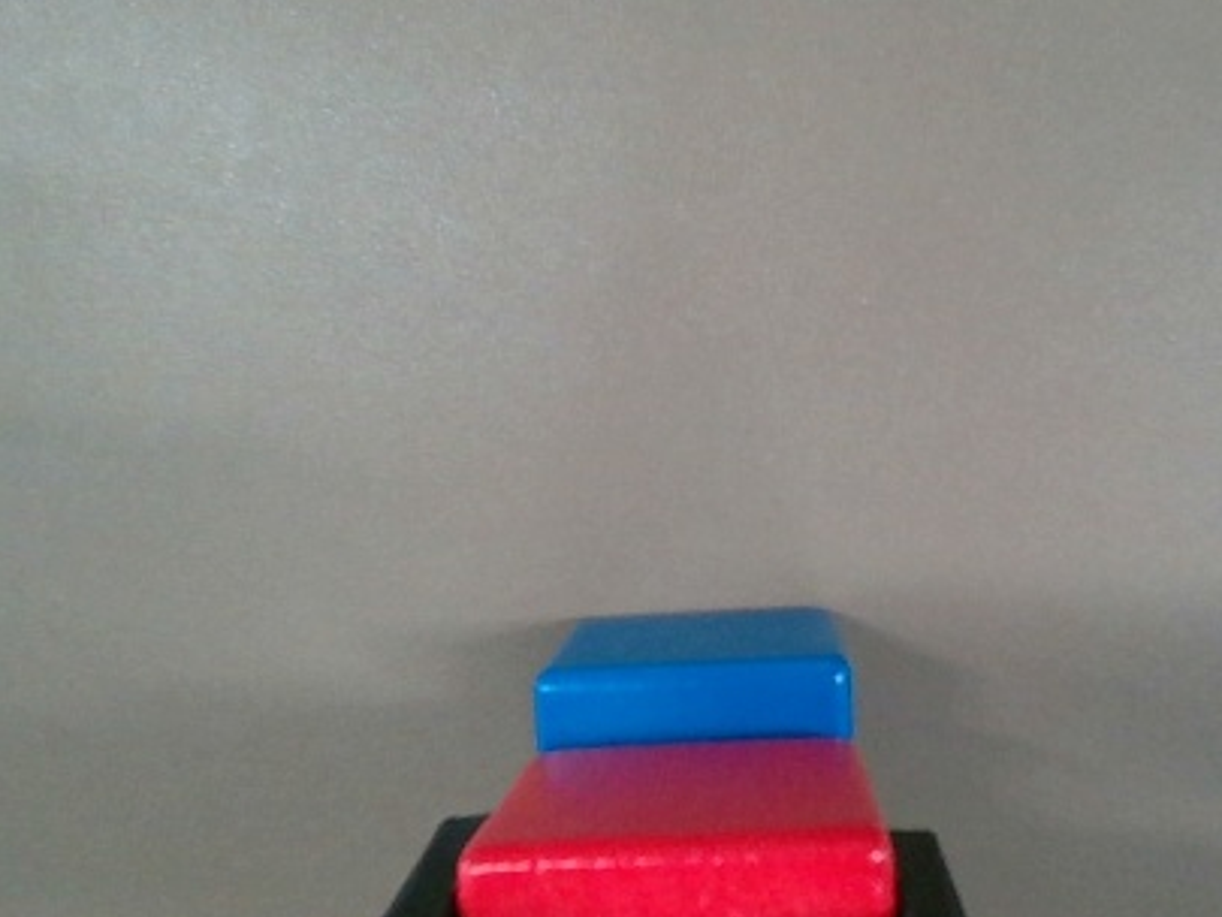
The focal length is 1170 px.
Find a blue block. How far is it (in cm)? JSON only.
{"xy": [671, 674], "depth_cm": 18.2}
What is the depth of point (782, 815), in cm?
14.2
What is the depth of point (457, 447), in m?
0.224
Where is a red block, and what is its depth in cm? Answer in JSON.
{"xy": [680, 912], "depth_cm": 13.2}
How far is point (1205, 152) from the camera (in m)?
0.225
